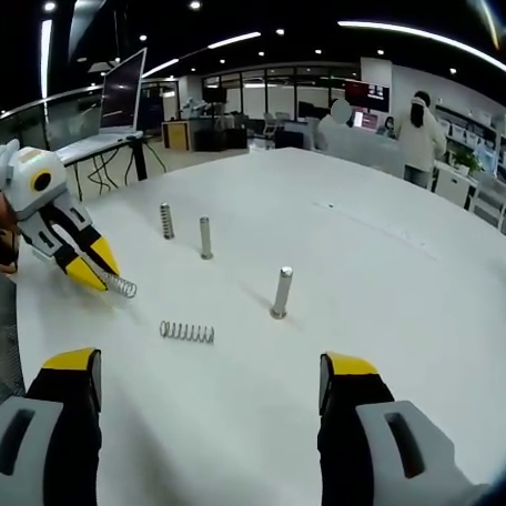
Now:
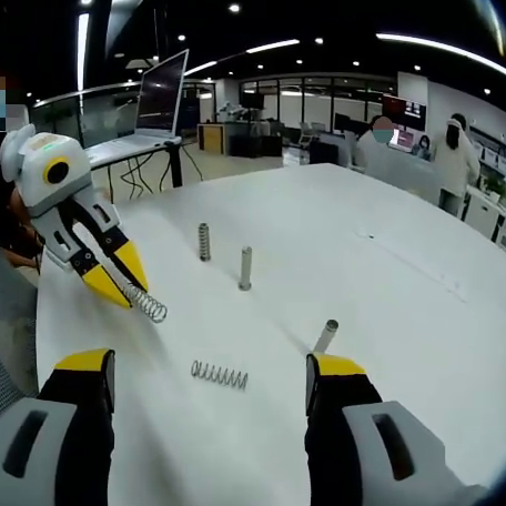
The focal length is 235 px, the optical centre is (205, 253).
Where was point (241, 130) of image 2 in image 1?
[205, 125]
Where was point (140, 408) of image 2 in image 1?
[116, 372]
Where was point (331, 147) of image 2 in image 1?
[296, 134]
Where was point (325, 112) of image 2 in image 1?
[289, 101]
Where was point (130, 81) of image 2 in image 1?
[93, 85]
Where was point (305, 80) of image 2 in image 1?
[268, 71]
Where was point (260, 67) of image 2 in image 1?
[222, 61]
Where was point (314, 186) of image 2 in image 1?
[274, 168]
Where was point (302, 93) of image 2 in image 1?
[265, 85]
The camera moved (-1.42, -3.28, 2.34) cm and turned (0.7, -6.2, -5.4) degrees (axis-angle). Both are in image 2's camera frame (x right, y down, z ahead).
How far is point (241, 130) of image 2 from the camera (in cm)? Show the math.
Same point in image 1: (205, 125)
Lens distortion: too large to triangulate
Depth by eye ≈ 441.2 cm
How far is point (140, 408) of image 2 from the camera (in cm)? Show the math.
Same point in image 1: (116, 372)
Lens distortion: too large to triangulate
Depth by eye ≈ 16.8 cm
